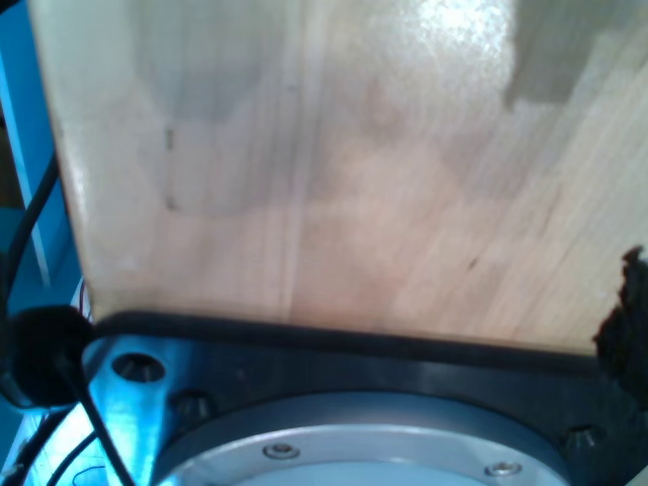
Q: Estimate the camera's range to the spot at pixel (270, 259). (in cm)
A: 12.5
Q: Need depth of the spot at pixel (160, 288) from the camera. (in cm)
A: 13.0
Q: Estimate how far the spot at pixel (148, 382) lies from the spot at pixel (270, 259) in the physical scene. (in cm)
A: 4.5
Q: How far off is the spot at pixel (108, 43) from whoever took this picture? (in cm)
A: 9.4
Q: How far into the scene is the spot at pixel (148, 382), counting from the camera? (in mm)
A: 143
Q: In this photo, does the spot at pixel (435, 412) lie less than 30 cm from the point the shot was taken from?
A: yes
